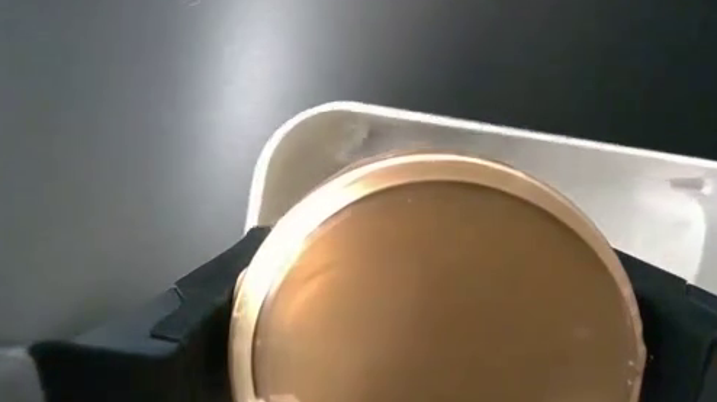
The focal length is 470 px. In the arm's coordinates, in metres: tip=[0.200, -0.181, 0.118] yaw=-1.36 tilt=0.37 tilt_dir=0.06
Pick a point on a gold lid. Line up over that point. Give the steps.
Gold lid: pixel (436, 282)
Going straight down, the gripper lands at: (410, 250)
Gap right in the picture ≈ -0.002 m
Gap up in the picture ≈ 0.001 m
Picture right, in the arm's axes = (cos(yaw), sin(yaw)) = (cos(-1.36), sin(-1.36)) = (0.209, -0.978)
Picture up, in the arm's axes = (-sin(yaw), cos(yaw)) = (0.978, 0.209)
Move = gap right × picture right + gap up × picture up = -0.002 × (0.209, -0.978) + 0.001 × (0.978, 0.209) = (0.001, 0.002) m
Goal = tip + move = (0.200, -0.181) + (0.001, 0.002) = (0.201, -0.179) m
Length of the move = √(0.001² + 0.002²) = 0.002 m
Lined up before moving (within 0.02 m)? 0.002 < 0.02, so yes
